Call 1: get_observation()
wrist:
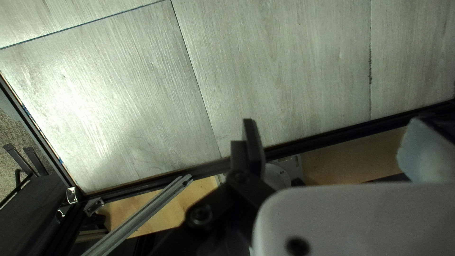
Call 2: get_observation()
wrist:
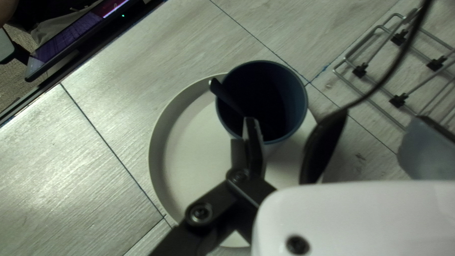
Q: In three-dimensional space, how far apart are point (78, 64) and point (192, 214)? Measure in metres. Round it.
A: 0.46
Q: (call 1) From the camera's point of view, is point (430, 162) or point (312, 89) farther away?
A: point (312, 89)
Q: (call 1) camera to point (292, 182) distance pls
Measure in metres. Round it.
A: 0.56
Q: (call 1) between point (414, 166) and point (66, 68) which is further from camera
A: point (66, 68)
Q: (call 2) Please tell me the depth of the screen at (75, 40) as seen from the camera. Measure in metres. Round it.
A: 0.46
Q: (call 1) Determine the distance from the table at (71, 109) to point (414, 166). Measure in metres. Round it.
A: 0.49
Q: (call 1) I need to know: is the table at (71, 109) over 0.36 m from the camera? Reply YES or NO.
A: YES
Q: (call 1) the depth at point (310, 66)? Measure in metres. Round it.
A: 0.45
